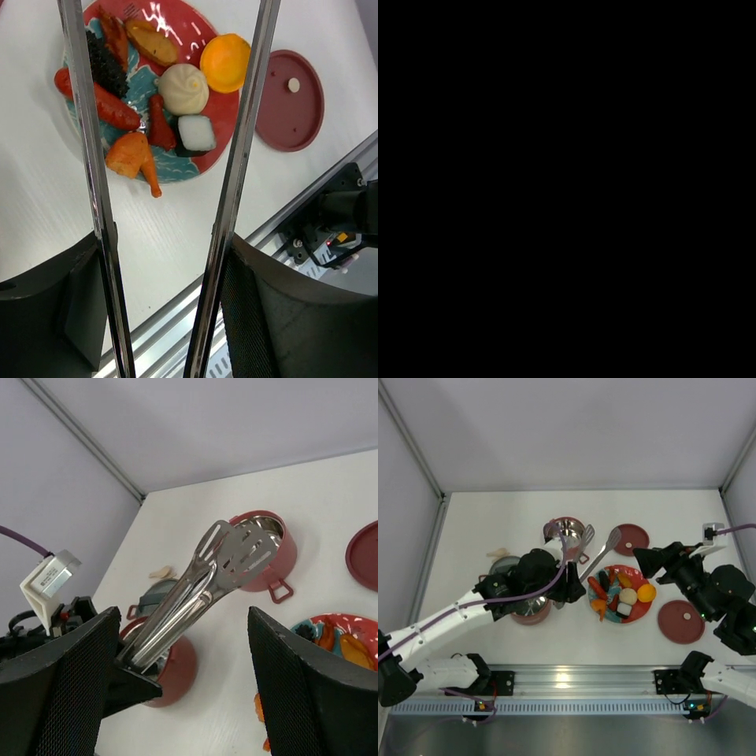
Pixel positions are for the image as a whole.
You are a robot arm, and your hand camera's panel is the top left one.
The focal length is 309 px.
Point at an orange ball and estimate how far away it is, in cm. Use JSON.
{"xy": [225, 63], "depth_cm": 35.2}
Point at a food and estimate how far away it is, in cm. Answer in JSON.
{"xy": [158, 126], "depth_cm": 33.4}
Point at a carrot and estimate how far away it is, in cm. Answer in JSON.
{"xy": [133, 154], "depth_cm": 30.6}
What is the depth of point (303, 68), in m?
0.458
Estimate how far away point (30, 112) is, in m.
0.304
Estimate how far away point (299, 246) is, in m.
0.447
